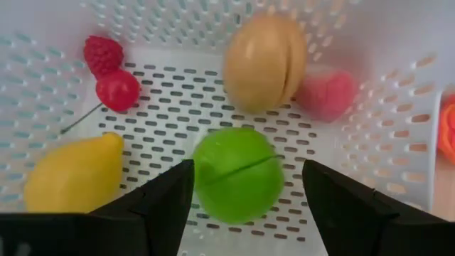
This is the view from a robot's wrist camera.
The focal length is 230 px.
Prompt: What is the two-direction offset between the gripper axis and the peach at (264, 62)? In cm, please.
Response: Right by 0.7 centimeters / up by 4.8 centimeters.

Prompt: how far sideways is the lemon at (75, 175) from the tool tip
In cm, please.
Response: Left by 9.1 centimeters.

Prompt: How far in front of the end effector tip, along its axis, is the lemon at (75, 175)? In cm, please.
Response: 0.8 centimeters.

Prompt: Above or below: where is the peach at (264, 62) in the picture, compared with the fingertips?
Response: Above.

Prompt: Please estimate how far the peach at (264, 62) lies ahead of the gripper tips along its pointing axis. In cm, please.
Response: 2.3 centimeters.

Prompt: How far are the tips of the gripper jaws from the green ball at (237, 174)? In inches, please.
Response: 0.3 inches.

